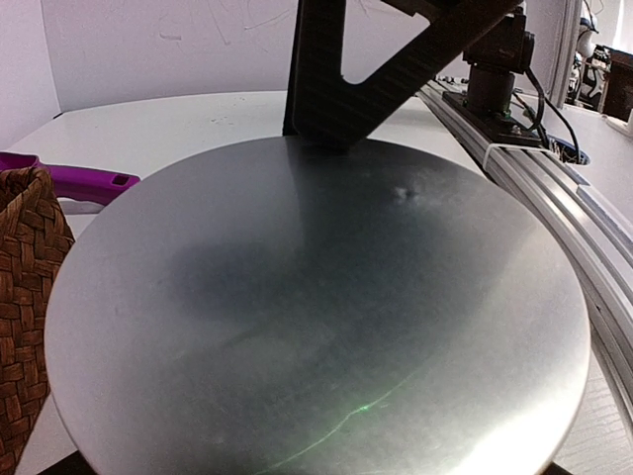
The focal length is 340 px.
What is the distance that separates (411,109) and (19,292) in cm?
48.3

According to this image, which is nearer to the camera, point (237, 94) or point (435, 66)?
point (435, 66)

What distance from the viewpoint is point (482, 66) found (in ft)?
1.120

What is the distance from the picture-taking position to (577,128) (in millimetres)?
421

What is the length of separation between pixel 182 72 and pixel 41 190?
0.523 metres

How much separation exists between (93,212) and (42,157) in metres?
0.235

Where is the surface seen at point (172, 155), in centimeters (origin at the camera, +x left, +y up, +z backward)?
(13.5, 7.7, -31.6)

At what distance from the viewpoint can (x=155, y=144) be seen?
346 mm

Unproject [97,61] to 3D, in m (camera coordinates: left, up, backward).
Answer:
(0.420, 0.341, -0.525)

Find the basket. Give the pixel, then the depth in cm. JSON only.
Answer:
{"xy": [26, 297], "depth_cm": 10.6}

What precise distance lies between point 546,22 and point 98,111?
872 millimetres

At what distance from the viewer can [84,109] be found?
583 mm

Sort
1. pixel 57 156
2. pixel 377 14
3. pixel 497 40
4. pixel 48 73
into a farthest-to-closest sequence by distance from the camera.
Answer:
pixel 48 73 → pixel 377 14 → pixel 57 156 → pixel 497 40

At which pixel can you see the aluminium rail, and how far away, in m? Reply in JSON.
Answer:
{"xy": [554, 188], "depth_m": 0.240}

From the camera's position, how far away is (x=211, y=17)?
1.603ft

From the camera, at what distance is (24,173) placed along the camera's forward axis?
12.7 cm

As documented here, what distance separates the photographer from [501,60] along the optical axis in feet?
1.038

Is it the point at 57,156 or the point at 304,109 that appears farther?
the point at 57,156

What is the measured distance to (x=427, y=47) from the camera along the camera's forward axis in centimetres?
6.4

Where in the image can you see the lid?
[316,317]
